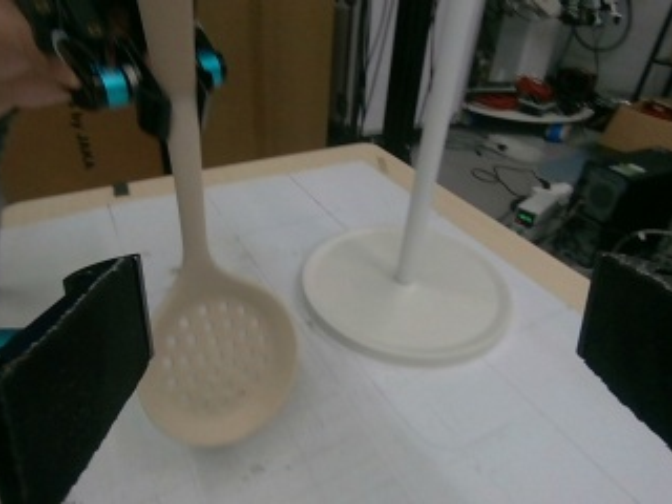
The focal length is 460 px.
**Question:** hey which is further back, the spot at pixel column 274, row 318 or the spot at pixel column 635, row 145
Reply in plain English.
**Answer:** The spot at pixel column 635, row 145 lies farther out.

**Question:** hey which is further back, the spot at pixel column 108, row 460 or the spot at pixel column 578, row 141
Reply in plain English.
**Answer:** The spot at pixel column 578, row 141 lies farther out.

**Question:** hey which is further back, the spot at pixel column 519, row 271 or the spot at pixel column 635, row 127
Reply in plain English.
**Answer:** The spot at pixel column 635, row 127 lies farther out.

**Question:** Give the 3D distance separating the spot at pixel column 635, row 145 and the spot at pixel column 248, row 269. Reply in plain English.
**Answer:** That's roughly 235.6 cm.

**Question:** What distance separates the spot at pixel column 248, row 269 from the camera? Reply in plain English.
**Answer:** Roughly 47.9 cm from the viewpoint.

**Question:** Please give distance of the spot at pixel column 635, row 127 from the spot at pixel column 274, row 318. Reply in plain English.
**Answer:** Around 248.3 cm, point to point.

